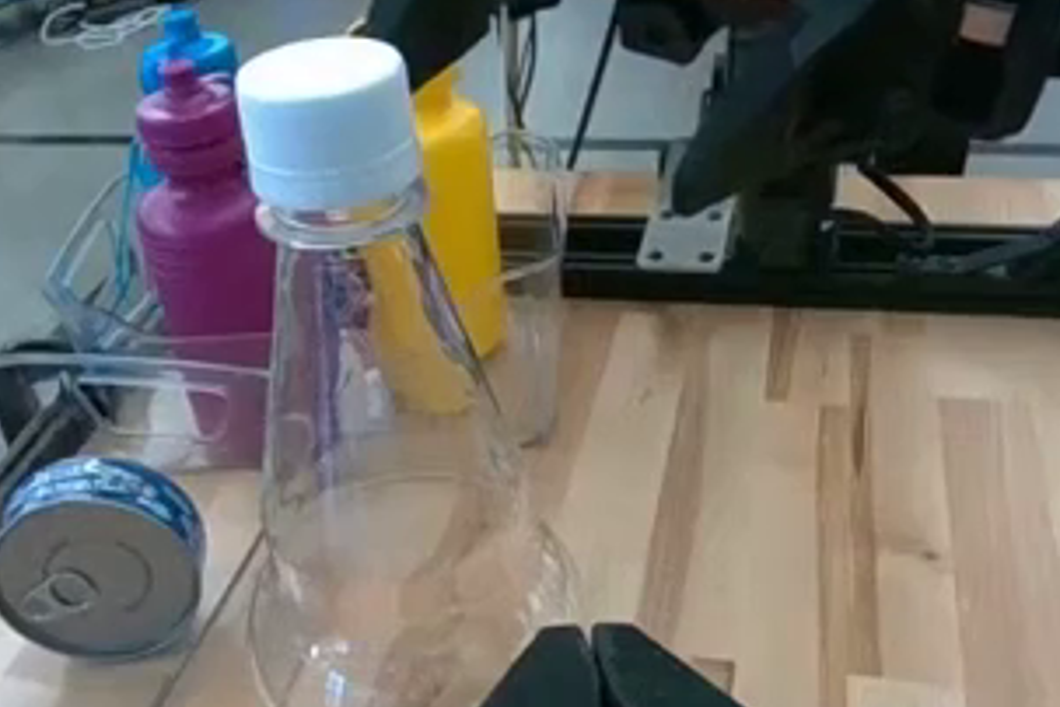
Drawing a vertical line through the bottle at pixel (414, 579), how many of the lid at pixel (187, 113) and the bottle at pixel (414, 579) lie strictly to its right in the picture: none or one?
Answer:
None
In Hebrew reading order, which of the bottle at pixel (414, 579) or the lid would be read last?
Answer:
The lid
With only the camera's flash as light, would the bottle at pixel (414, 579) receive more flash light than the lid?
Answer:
Yes
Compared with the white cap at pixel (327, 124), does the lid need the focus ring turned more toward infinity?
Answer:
Yes
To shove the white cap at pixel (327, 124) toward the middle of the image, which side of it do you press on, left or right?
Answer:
Left
